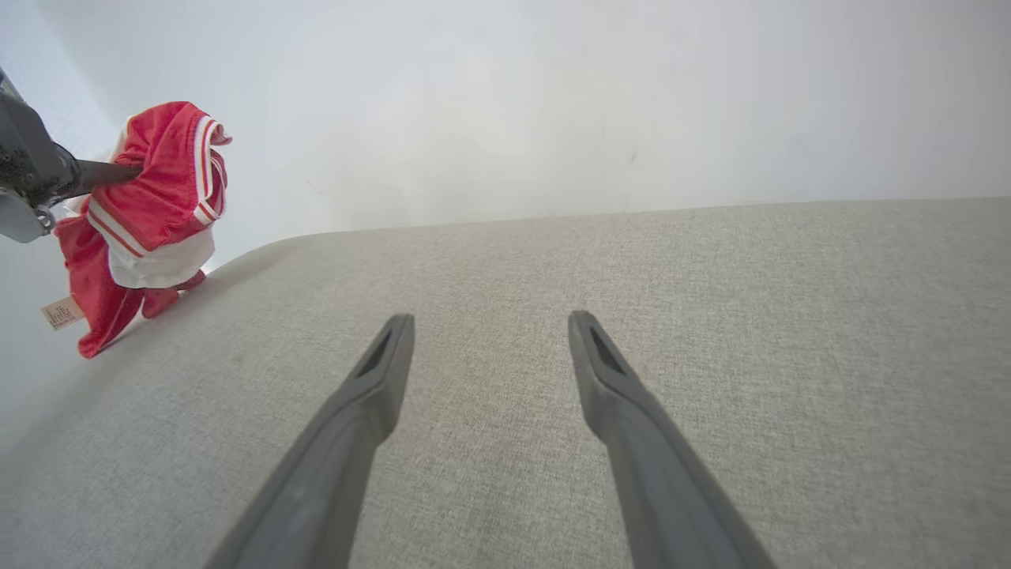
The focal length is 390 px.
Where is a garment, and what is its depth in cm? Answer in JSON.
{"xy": [138, 242], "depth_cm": 36.7}
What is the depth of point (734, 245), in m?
0.248
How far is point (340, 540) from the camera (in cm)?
6.4
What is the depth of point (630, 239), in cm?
29.0
